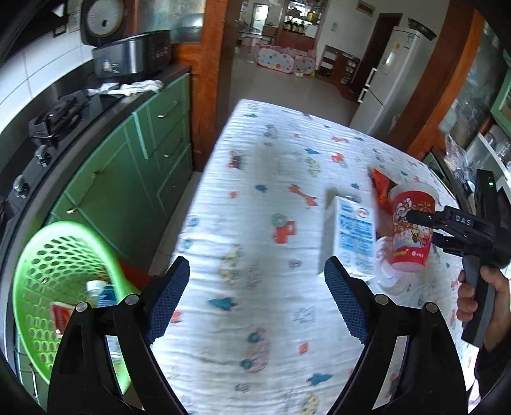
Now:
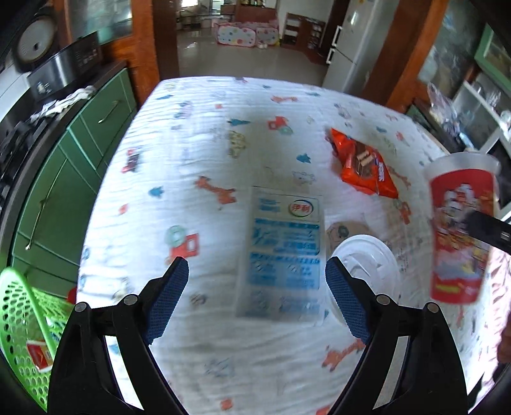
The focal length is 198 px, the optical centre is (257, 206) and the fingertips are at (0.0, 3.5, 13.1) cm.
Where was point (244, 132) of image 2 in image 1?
[317, 160]
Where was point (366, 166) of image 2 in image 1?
[395, 196]
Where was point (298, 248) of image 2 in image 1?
[362, 234]
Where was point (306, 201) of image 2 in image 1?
[364, 210]
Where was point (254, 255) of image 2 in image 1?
[341, 233]
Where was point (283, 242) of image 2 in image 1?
[354, 229]
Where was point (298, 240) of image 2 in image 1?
[361, 229]
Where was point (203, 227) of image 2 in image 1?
[297, 217]
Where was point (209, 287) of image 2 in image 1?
[302, 256]
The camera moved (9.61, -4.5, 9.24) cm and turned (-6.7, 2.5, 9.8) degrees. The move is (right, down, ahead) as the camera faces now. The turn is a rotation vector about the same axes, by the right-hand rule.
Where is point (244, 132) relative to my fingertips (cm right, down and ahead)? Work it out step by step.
In image 1: (317, 160)
Lens distortion: too large to triangulate
Depth by eye ≈ 25.3 cm
Right of the camera ≈ -1.8 cm
Down from the camera ≈ -9.9 cm
From the fingertips = (right, down, depth) - fingertips = (-1.8, -9.9, 25.3) - (0.0, 3.5, 13.1) = (-1.8, -13.4, 12.2) cm
Is that point where the fingertips would close? no
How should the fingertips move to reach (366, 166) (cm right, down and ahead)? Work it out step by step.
In image 1: (395, 196)
Lens distortion: too large to triangulate
Depth by eye ≈ 20.7 cm
Right of the camera ≈ 13.1 cm
Down from the camera ≈ -4.8 cm
From the fingertips = (right, down, depth) - fingertips = (13.1, -4.8, 20.7) - (0.0, 3.5, 13.1) = (13.1, -8.3, 7.6) cm
Is that point where the fingertips would close? no
